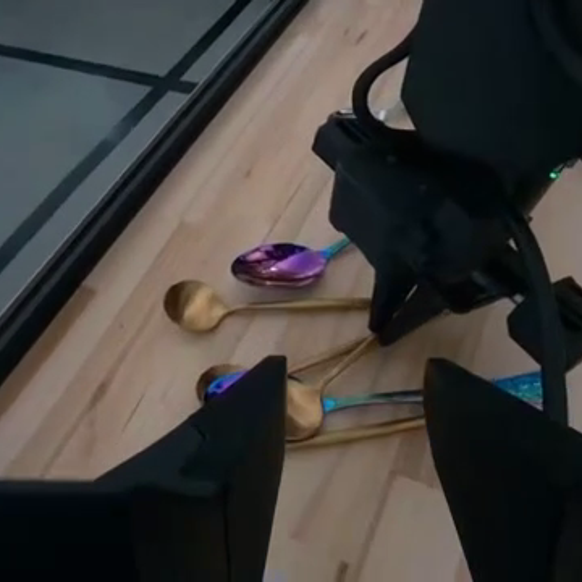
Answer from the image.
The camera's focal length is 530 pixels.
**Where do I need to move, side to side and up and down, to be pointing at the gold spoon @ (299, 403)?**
It needs 0.021 m to the left and 0.110 m down.

